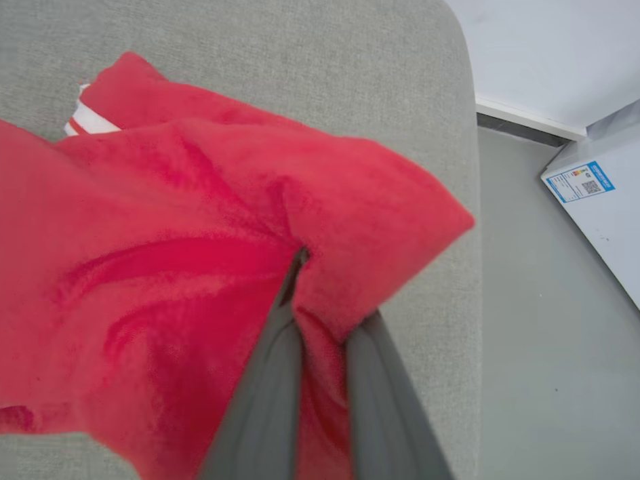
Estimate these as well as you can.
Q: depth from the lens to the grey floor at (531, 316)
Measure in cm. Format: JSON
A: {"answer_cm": 64.1}
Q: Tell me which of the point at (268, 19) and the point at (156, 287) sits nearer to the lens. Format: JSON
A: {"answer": "point at (156, 287)"}
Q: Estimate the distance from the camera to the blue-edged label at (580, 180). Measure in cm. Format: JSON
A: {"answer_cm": 66.5}
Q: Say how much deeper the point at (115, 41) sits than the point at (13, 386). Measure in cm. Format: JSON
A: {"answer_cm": 4.8}
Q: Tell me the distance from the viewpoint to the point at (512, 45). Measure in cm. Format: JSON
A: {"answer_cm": 50.9}
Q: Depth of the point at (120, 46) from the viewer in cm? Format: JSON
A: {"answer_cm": 19.1}
